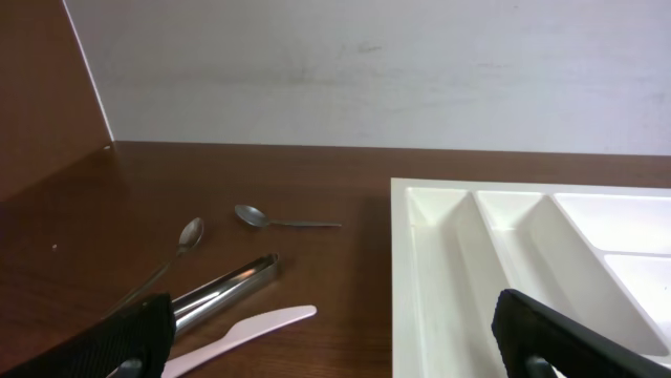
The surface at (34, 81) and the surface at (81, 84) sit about 0.082 m from each other.
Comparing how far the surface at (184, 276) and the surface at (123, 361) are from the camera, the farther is the surface at (184, 276).
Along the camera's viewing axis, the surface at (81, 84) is 0.613 m out.
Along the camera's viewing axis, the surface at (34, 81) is 0.535 m out.
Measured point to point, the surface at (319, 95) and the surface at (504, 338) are 0.545 m apart.
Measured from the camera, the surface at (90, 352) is 0.065 m away.
